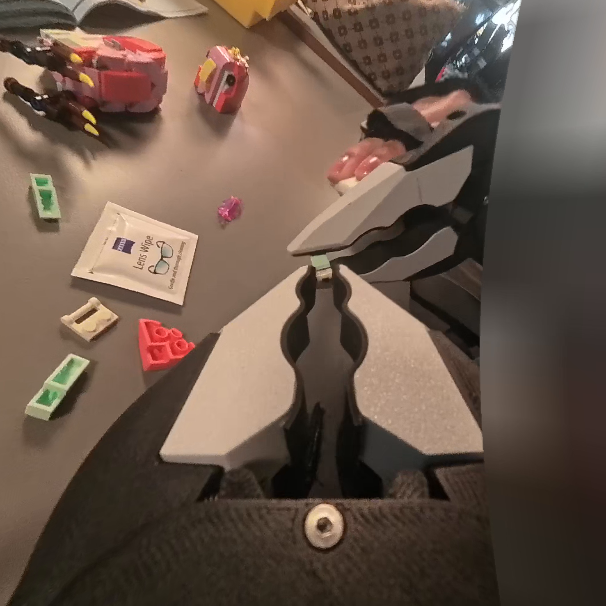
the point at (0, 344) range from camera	0.140 meters
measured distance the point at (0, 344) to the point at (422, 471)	0.161 meters
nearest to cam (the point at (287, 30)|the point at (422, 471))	the point at (422, 471)
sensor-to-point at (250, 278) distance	0.224 meters
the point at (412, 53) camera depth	0.560 meters
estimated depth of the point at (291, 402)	0.075 meters
